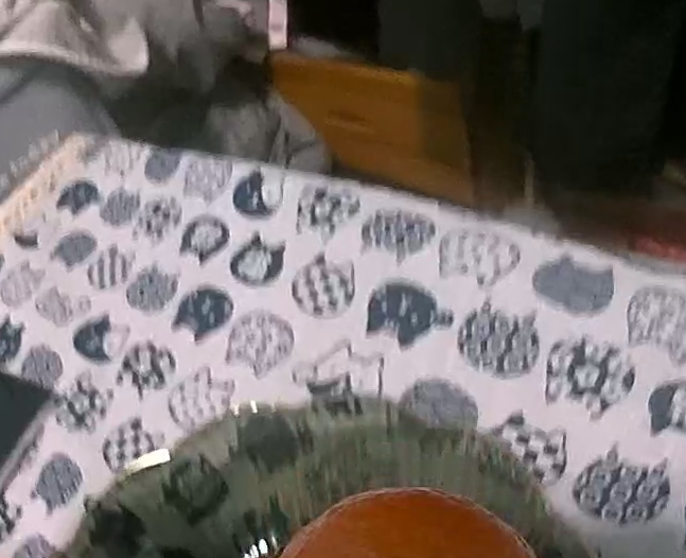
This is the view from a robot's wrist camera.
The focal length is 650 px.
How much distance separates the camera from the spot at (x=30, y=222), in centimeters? about 50.1 centimeters
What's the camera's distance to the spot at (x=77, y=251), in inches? about 18.4 inches
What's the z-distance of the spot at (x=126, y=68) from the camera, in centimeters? about 61.2 centimeters
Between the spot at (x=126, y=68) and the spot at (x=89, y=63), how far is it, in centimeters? about 6.8 centimeters
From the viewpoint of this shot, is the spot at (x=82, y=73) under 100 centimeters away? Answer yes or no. yes
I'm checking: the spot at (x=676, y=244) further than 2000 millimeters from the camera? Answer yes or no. no
